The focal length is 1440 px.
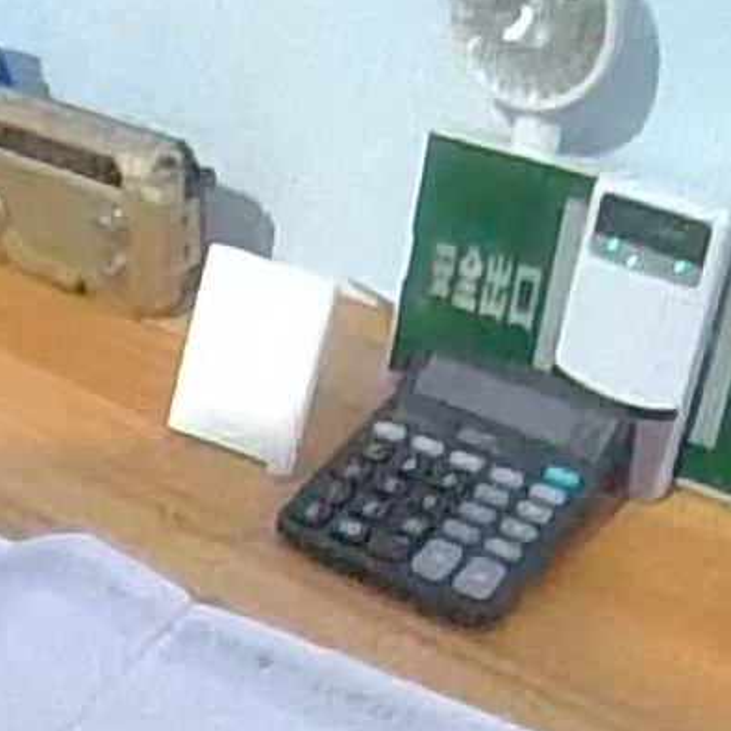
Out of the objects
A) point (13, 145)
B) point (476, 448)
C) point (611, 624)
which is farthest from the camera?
point (13, 145)

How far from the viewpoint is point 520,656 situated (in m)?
0.614

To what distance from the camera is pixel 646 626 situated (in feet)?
2.078

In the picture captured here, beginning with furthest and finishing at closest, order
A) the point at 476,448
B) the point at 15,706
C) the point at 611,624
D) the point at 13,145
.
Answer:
the point at 13,145 → the point at 476,448 → the point at 611,624 → the point at 15,706

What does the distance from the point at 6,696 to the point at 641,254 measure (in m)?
0.351

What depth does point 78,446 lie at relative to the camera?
0.734m

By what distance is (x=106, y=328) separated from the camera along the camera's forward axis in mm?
853

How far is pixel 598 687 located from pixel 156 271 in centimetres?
36.7

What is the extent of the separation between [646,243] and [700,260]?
0.085ft

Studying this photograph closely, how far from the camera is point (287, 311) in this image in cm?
71.7

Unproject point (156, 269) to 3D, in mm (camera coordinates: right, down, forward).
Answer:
(-121, -56, 830)

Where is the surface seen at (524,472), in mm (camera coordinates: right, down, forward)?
(75, 51, 684)

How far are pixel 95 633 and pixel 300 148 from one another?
1.246ft

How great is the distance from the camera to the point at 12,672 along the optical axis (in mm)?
565

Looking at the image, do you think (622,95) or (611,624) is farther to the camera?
(622,95)

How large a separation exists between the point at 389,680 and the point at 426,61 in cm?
33.8

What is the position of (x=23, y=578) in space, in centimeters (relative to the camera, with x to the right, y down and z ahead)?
(-14.7, 9.1, 61.2)

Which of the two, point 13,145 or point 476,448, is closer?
point 476,448

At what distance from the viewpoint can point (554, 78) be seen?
0.691 m

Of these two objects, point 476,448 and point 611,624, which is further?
point 476,448

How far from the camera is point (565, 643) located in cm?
62.4

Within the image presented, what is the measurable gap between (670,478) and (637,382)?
5.0 centimetres

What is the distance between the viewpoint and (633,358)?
69.8 cm
